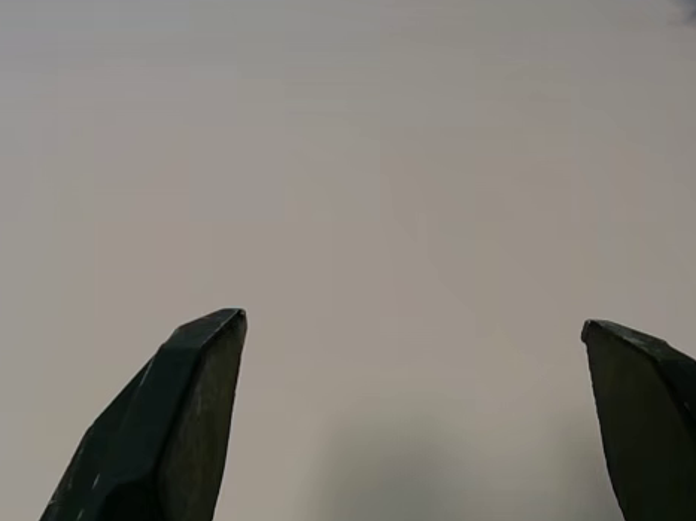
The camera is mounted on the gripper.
Can you tell how far the surface at <48, 142> is from the camera? Answer: Approximately 35.8 centimeters.
Estimate, in the real 3D scene, the distance from the surface at <42, 276> to the surface at <164, 58>. Answer: I'd say 20.2 centimeters.
Let me check the distance from the surface at <48, 142> to the surface at <394, 143>. Answer: approx 20.5 centimeters
Which is the closer of the two, the surface at <432, 420> or the surface at <164, 58>? Answer: The surface at <432, 420> is closer.
What depth does the camera see the surface at <429, 496> at? Answer: 19.2 centimeters or so.
Say which is nearer to the lens: the surface at <42, 276> or the surface at <394, 143>. Answer: The closer one is the surface at <42, 276>.
Camera distance of the surface at <327, 267>? Answer: The depth is 26.9 centimeters.
Not the pixel distance, the real one: how far is the surface at <432, 420> from the surface at <429, 496>? Answer: 2.9 centimeters or so.
